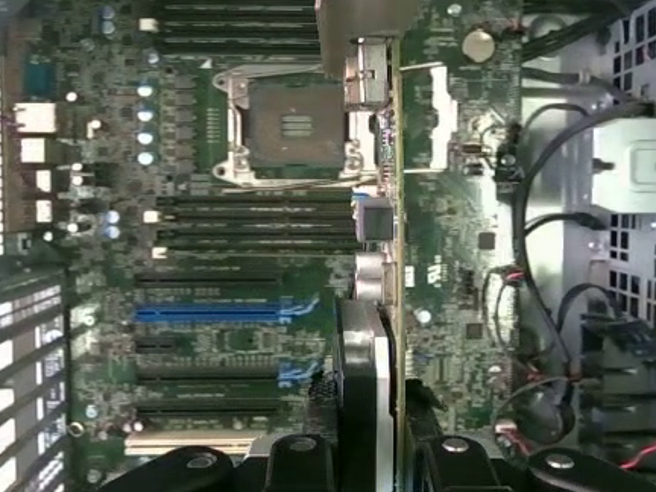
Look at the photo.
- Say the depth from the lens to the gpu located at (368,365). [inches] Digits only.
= 5.3
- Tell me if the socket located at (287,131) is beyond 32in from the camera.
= No
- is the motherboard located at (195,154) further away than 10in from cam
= Yes
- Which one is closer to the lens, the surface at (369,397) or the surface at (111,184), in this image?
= surface at (369,397)
